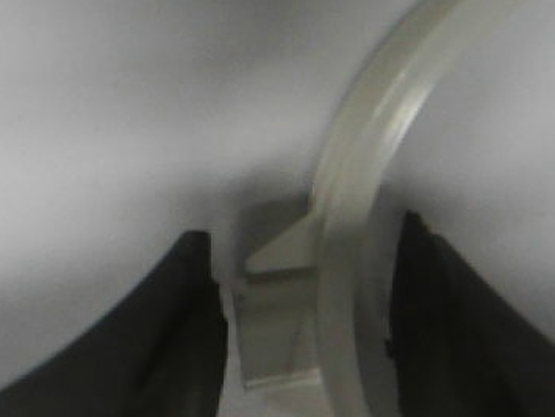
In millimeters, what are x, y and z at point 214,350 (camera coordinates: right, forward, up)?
(-9, 119, -21)

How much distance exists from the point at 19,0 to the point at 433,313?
0.264 feet

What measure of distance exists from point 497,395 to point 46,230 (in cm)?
8.1

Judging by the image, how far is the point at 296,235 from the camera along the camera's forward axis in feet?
0.41

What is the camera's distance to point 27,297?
0.13 metres

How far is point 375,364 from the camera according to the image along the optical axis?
14.1 cm

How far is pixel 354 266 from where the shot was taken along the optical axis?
4.87 inches

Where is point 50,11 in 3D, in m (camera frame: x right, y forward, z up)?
(-0.037, 0.123, 0.032)

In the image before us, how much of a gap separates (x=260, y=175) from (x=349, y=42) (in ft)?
0.09

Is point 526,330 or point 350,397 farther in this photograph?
point 350,397

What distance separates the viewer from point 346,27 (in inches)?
5.02

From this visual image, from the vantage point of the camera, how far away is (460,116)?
13.3 cm

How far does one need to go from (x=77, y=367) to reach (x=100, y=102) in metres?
0.06

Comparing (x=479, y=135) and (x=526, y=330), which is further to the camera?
(x=479, y=135)

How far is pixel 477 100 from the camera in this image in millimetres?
133

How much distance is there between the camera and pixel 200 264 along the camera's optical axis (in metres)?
0.11

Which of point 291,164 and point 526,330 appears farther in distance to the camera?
point 291,164

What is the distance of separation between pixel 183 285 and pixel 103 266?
3.4 cm

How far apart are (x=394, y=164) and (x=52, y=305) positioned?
0.06 meters

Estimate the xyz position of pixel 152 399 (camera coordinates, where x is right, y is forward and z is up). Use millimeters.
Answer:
(-13, 83, -19)

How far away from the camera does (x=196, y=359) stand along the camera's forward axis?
10.6 centimetres
